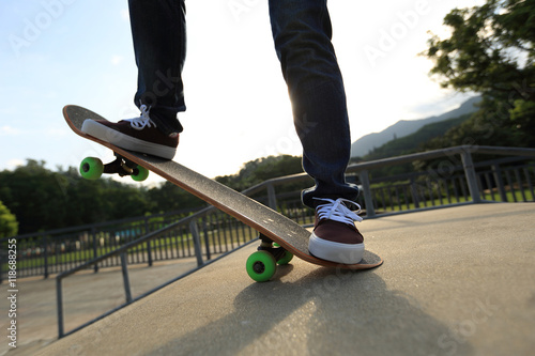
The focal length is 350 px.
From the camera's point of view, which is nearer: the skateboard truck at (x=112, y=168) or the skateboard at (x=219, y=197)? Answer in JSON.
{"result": "skateboard"}
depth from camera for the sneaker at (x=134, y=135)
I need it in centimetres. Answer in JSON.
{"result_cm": 88.5}
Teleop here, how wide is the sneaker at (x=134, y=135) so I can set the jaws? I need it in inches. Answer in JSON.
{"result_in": 4.7}
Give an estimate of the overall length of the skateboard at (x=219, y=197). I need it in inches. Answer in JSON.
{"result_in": 30.8}
